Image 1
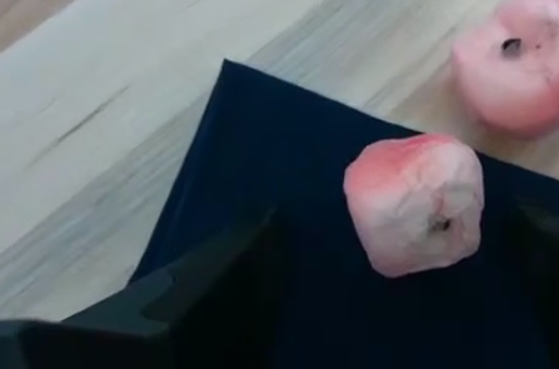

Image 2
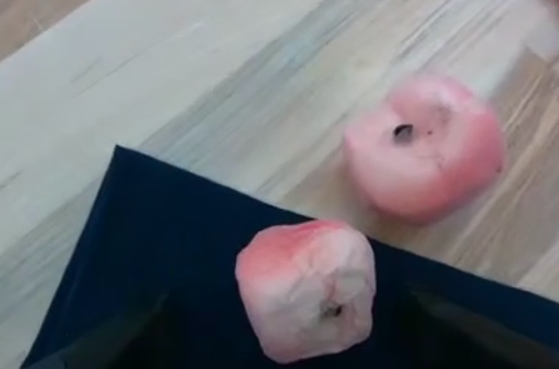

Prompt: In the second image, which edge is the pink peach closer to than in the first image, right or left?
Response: left

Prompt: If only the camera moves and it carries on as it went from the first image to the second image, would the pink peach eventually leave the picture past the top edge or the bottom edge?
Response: the bottom edge

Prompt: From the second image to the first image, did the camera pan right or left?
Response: left

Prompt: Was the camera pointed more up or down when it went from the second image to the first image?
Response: down

